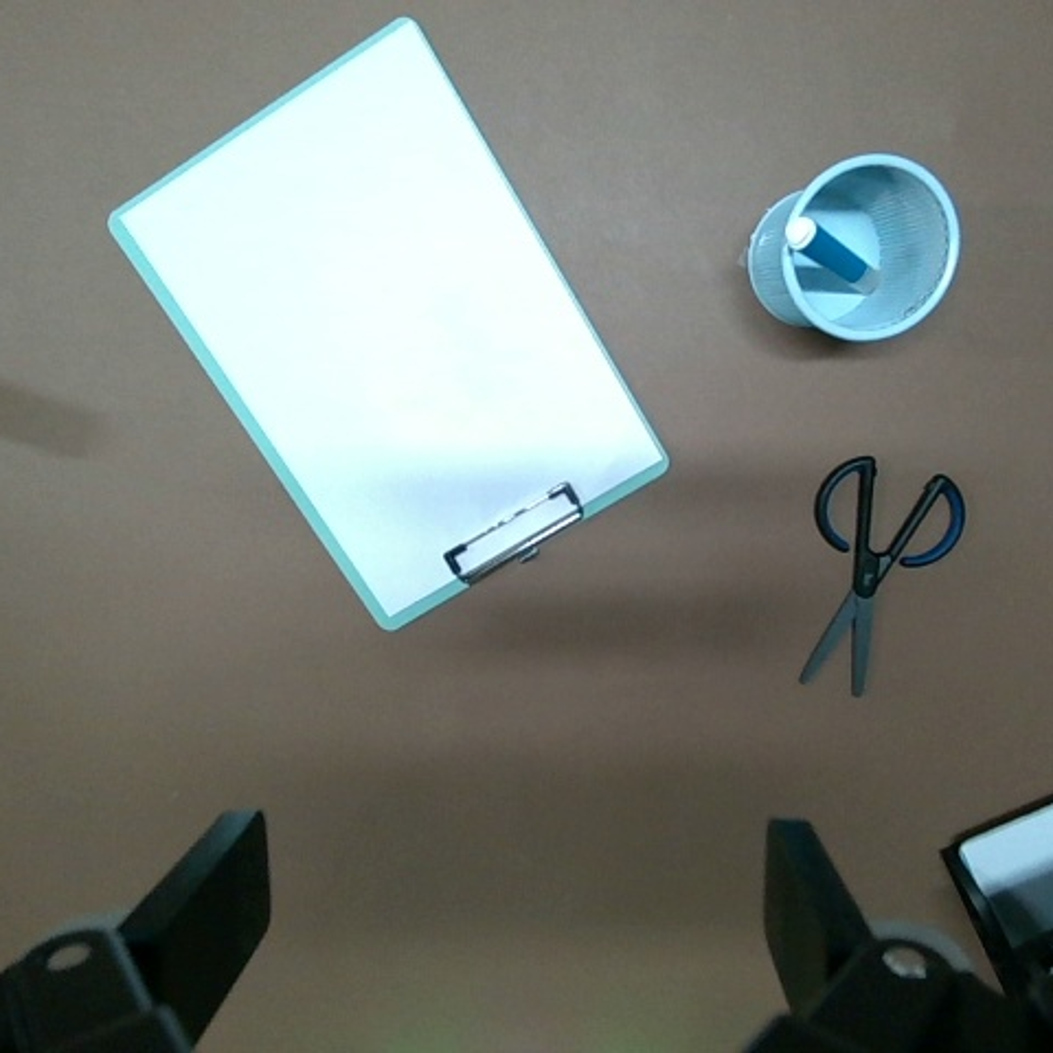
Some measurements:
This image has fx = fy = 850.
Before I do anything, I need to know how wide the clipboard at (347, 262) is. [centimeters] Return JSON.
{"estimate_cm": 22.0}
